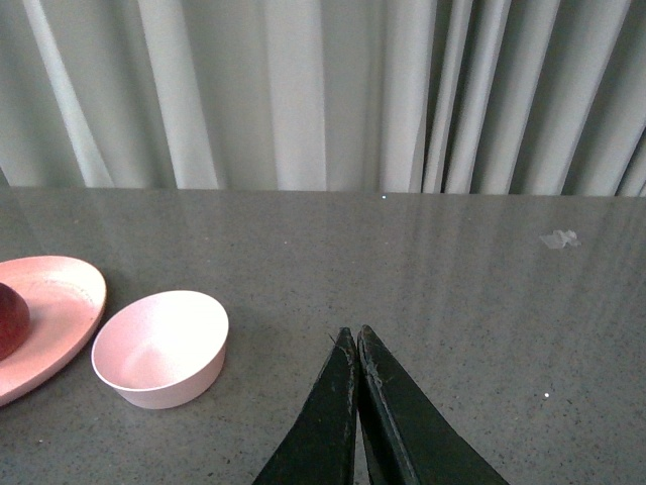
Would a ruler show the bowl at (x=157, y=353) as wider than 6.1 cm? yes
What's the camera's distance to the plate at (x=62, y=288)? 48.9 cm
Say the depth of the small white scrap at (x=557, y=239). 58.7 cm
